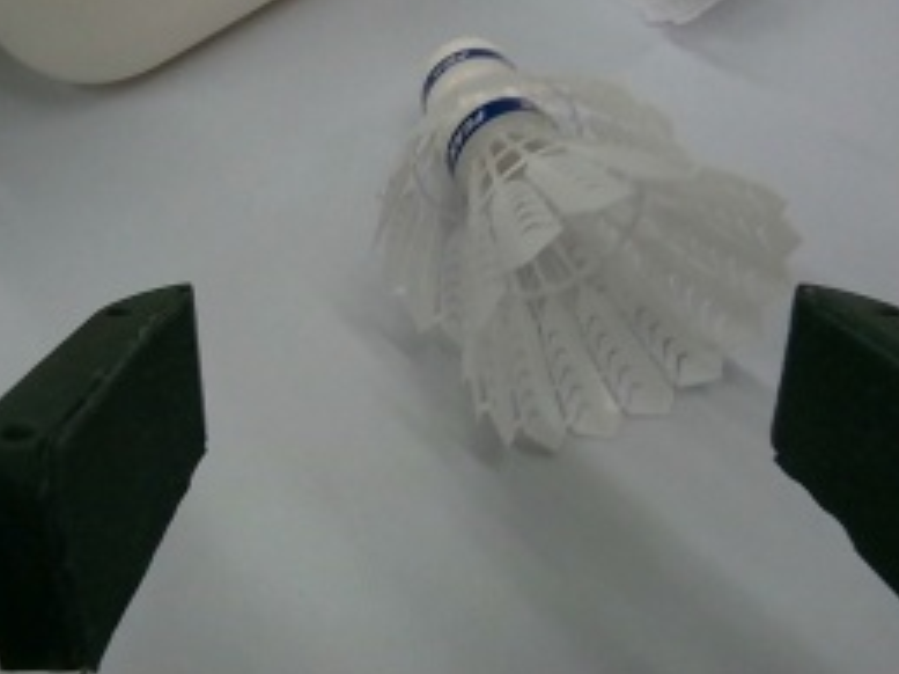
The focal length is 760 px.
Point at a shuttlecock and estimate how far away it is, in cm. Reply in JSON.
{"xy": [584, 251], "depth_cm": 16.7}
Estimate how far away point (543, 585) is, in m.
0.14
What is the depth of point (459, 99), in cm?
16.8
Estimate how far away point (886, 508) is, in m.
0.08
